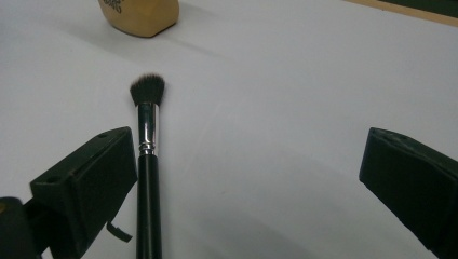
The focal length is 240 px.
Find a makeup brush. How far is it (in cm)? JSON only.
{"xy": [147, 89], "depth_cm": 17.4}
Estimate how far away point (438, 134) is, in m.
0.17
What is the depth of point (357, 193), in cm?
14.1
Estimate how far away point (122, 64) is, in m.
0.22
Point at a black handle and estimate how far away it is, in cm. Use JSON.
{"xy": [148, 164], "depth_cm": 13.7}
